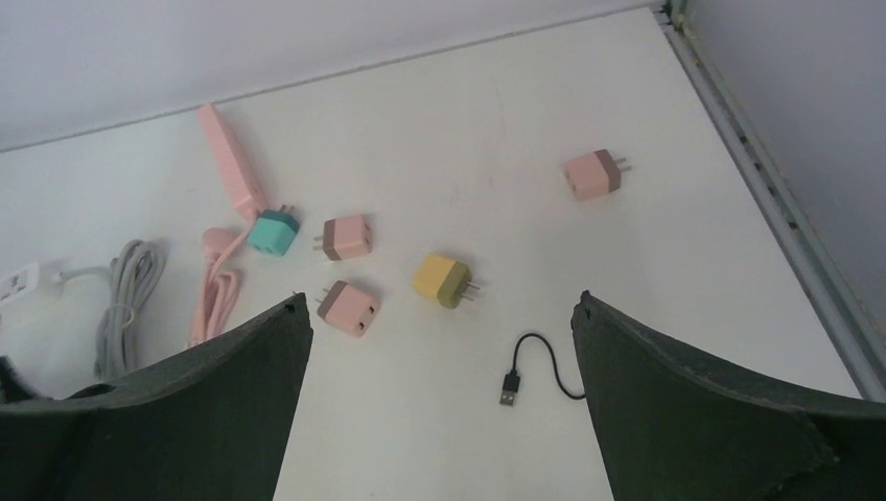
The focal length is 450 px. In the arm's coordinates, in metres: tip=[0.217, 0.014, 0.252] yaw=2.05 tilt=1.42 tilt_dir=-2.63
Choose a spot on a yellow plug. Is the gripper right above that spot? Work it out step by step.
Yellow plug: at (441, 281)
Spot straight below the gripper: (511, 426)
Error right in the image ~ -0.053 m
Error up in the image ~ 0.127 m
Image right, in the arm's axes = (cos(yaw), sin(yaw)) = (cos(2.05), sin(2.05)) = (-0.461, 0.887)
Image up, in the arm's axes = (-sin(yaw), cos(yaw)) = (-0.887, -0.461)
Move = error right * image right + error up * image up = -0.053 * (-0.461, 0.887) + 0.127 * (-0.887, -0.461) = (-0.088, -0.106) m
Target = tip + move = (0.217, 0.014) + (-0.088, -0.106) = (0.129, -0.092) m
Length of the move = sqrt((-0.088)**2 + (-0.106)**2) = 0.138 m
Lined up (within 0.02 m)? 0.138 >= 0.02, so no
